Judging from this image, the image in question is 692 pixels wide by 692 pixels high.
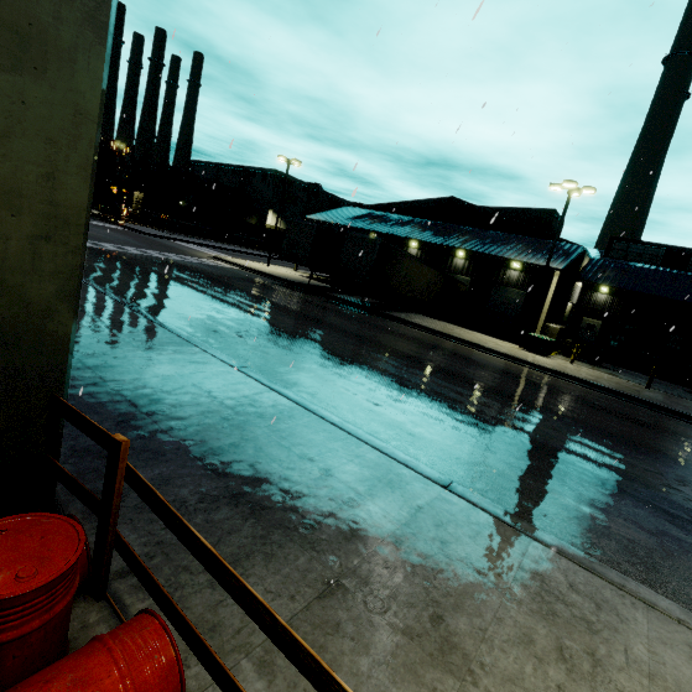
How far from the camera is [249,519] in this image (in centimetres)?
432

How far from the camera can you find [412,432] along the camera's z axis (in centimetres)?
821

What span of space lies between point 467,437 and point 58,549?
7.62 m

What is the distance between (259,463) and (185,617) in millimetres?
2857

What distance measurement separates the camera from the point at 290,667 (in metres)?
2.96

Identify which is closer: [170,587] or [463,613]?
[170,587]

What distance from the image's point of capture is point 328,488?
204 inches

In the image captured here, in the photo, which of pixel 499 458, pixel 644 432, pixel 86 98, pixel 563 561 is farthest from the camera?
pixel 644 432

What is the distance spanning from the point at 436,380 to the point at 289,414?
6868 mm

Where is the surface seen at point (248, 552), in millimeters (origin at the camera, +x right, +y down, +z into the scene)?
(-912, 1943, 3885)

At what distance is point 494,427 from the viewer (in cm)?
966

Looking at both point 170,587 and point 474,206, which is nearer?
point 170,587

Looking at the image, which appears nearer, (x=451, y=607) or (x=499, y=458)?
(x=451, y=607)

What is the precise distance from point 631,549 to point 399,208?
37379 mm

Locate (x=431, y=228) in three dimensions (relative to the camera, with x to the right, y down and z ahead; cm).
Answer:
(768, -1054, 3454)

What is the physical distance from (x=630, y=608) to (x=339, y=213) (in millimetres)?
39451

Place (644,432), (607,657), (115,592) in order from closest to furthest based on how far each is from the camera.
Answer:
(115,592) → (607,657) → (644,432)

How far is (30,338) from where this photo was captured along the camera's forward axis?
3166 millimetres

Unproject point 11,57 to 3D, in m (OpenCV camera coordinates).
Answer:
(-2.12, -1.84, 2.55)

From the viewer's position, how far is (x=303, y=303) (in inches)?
864

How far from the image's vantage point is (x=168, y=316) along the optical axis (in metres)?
12.6

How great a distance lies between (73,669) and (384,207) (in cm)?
4164

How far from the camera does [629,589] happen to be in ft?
14.8
